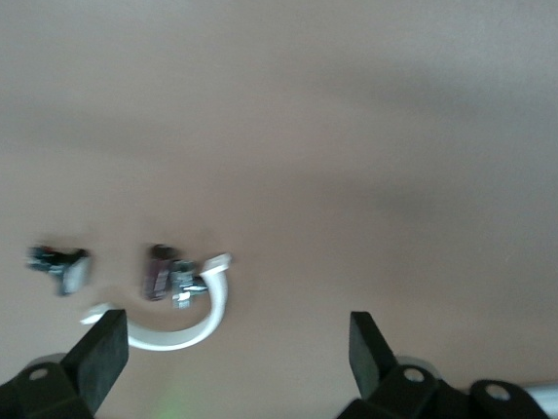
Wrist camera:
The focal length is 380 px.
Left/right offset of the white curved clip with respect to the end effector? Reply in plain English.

From here, 14.1 centimeters to the left.

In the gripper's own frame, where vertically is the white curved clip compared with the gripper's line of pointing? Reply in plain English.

About 15.5 centimeters down.

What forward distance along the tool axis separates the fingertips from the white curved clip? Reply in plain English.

Looks like 30.1 centimeters.

